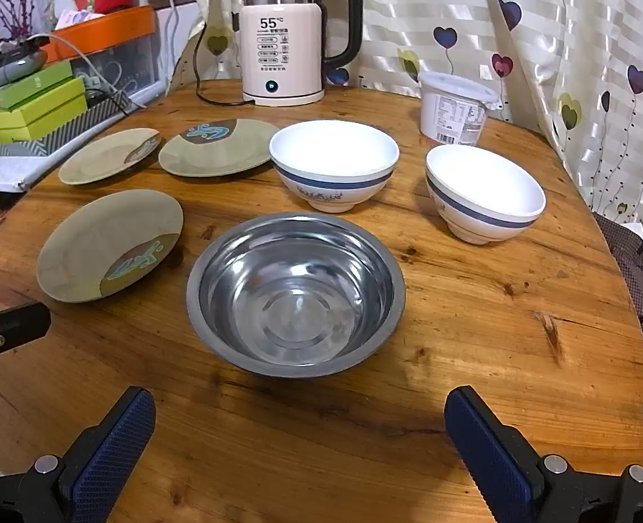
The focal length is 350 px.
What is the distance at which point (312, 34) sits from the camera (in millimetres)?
470

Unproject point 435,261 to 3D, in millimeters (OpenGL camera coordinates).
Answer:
(94, 1, -277)

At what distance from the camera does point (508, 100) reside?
590mm

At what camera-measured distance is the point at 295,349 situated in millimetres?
212

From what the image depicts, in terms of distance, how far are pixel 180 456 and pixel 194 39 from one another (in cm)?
70.9

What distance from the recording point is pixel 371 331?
0.626 feet

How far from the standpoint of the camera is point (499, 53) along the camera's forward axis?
53.3 cm

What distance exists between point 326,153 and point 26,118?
1.806ft

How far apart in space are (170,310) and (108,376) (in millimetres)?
66

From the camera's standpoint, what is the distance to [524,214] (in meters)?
0.233

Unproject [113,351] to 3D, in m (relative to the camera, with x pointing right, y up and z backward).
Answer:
(-0.144, -0.060, -0.203)

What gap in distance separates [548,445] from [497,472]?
0.504 ft

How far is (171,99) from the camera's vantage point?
23.44 inches

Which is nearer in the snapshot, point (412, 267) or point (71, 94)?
point (412, 267)

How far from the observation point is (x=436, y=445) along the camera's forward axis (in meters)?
0.169

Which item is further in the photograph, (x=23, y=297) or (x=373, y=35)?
(x=373, y=35)

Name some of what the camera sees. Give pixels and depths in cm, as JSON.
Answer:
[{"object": "white tub", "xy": [456, 106], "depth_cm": 39.9}]

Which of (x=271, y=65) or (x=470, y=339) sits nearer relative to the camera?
(x=470, y=339)
